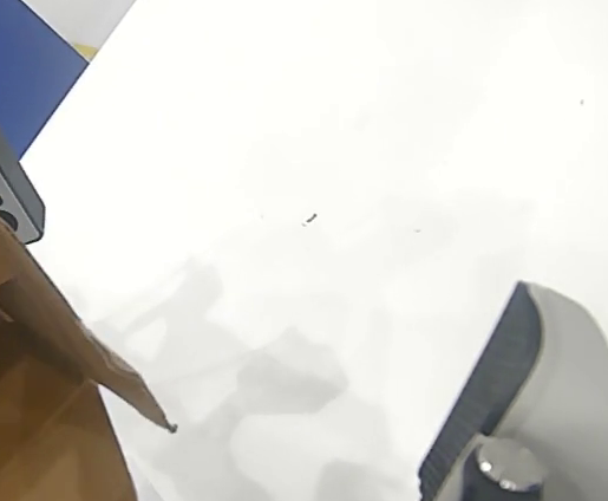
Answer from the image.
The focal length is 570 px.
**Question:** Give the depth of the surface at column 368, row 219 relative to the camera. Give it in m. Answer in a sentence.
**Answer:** Relative to the camera, the surface at column 368, row 219 sits at a depth of 0.384 m.

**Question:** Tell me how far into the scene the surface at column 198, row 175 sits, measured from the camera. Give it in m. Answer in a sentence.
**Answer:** Relative to the camera, the surface at column 198, row 175 sits at a depth of 0.489 m.

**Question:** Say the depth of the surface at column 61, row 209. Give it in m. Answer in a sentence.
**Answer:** The estimated depth of the surface at column 61, row 209 from the camera is 0.572 m.

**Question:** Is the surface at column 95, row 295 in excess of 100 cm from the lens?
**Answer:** No

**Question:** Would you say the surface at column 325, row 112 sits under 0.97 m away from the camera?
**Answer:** Yes

